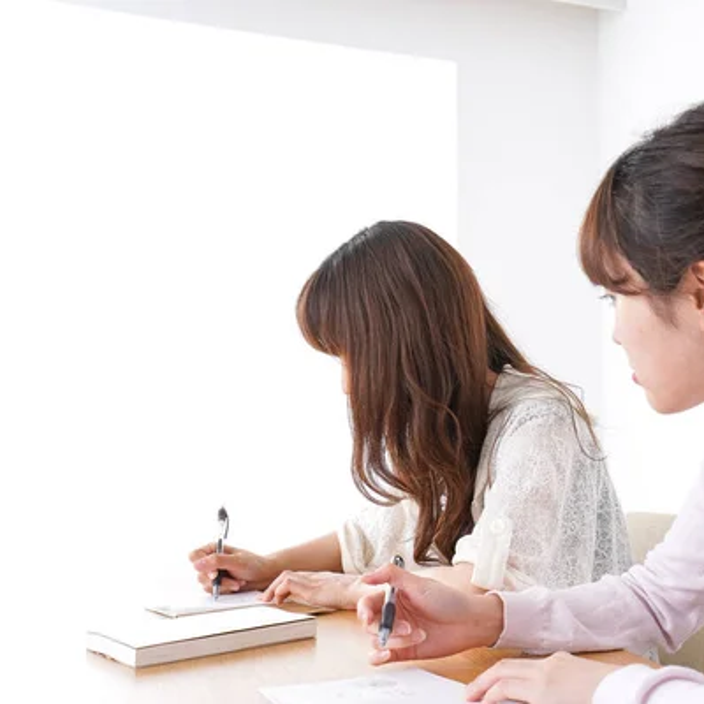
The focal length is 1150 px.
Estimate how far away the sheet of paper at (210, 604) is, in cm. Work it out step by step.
Opposite edges: (146, 611), (261, 595)
Physical size ≈ 17.1 cm
Size in the image = √((261 - 146)² + (611 - 595)²) = 116 px
Depth = focal length · physical size / size in the image = 1150 · 17.1 / 116 = 169.5 cm
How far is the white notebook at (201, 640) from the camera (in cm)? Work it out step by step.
Opposite edges: (85, 641), (316, 631)
Physical size ≈ 28.1 cm
Size in the image = √((316 - 85)² + (641 - 631)²) = 231 px
Depth = focal length · physical size / size in the image = 1150 · 28.1 / 231 = 139.9 cm
